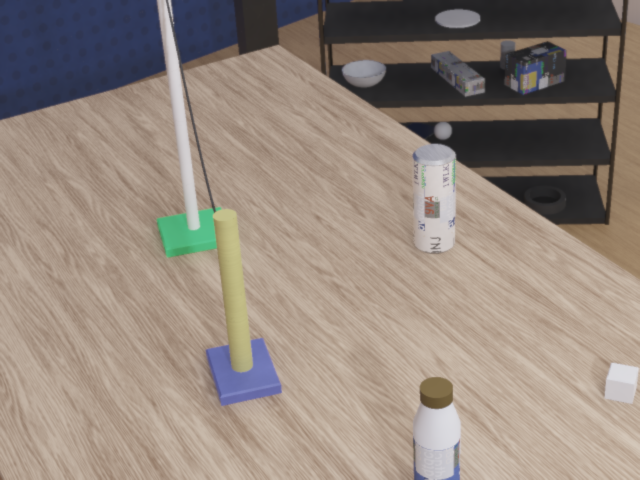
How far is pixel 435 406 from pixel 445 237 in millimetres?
461

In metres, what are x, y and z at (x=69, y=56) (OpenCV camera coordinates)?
(-0.742, -0.543, 3.443)

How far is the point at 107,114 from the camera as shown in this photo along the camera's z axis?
189.3cm

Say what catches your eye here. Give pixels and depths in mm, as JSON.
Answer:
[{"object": "bottle", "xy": [436, 432], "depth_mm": 1045}, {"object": "block", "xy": [621, 383], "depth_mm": 1205}]

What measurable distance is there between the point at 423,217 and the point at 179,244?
31.8 centimetres

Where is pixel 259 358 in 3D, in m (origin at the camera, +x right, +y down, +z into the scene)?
(-0.067, 0.132, 1.293)

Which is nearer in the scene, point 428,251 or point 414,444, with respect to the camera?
point 414,444

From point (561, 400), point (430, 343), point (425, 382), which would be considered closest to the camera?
point (425, 382)

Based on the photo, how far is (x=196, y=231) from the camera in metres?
1.533

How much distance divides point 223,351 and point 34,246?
1.264 ft

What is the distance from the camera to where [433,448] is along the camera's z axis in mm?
1053

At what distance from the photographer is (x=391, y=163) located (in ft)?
5.560

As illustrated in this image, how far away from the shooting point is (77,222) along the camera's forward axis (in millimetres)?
1601

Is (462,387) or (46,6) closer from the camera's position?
(462,387)

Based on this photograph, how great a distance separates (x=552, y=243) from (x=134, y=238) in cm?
55.0

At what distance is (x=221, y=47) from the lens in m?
3.814

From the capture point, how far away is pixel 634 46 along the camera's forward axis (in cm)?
364.7

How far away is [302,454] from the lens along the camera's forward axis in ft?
3.865
